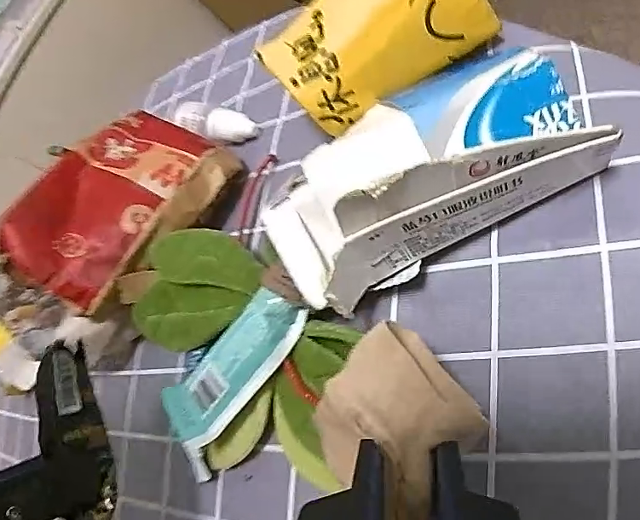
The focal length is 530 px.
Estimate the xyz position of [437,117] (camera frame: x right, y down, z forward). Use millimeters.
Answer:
(39, -50, 173)

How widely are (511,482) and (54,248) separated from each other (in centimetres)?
22.4

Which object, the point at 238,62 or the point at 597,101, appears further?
the point at 238,62

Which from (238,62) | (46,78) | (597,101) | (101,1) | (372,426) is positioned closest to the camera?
(372,426)

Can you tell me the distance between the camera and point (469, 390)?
0.16m

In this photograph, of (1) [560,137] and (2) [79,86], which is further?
(2) [79,86]

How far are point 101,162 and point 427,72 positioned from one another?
0.552 ft

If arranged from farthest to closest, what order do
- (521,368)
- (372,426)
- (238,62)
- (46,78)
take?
(46,78) → (238,62) → (521,368) → (372,426)

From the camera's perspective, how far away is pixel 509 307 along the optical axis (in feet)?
0.54

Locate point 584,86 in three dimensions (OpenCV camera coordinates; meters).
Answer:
(0.101, -0.072, 0.183)

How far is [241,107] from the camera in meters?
0.31

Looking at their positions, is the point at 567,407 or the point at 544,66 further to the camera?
the point at 544,66

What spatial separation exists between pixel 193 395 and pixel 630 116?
19.9cm

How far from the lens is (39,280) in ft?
0.75

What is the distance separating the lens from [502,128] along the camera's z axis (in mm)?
171

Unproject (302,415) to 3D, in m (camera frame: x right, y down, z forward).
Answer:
(-0.007, 0.056, 0.185)

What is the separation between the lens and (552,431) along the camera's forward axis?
14.0cm

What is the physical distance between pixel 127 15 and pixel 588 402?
99.9cm

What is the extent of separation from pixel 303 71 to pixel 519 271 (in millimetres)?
118

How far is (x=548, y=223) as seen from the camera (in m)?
0.17

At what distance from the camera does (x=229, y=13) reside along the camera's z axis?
3.409 feet

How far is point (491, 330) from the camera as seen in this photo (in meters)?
0.17

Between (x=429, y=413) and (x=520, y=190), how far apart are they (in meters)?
0.08
